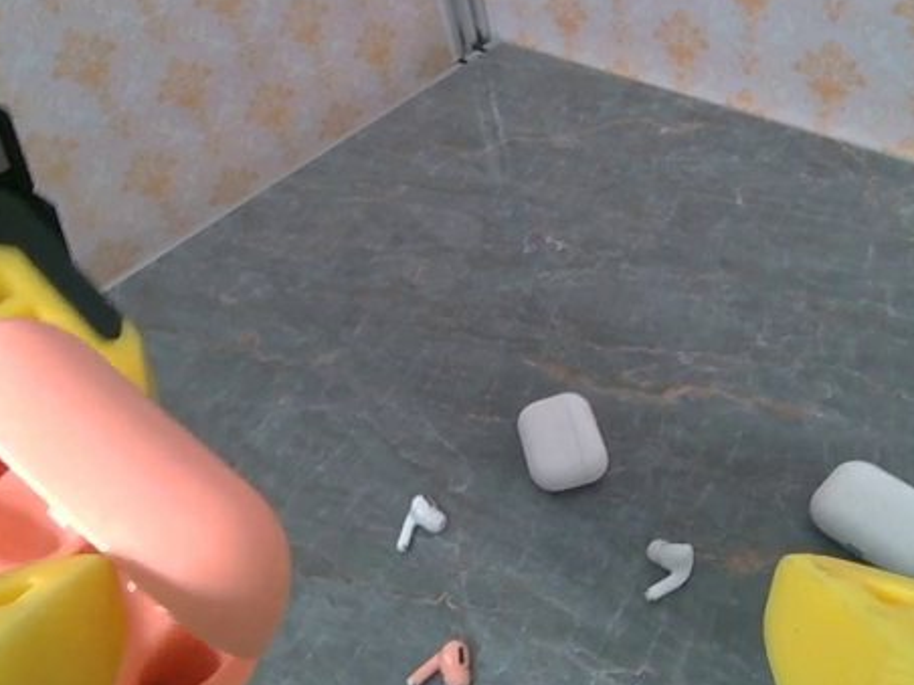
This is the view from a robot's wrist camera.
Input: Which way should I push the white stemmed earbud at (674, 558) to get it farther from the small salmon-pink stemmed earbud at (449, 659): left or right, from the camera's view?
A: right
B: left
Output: A
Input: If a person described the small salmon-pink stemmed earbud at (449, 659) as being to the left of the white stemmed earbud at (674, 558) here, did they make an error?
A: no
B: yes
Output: A
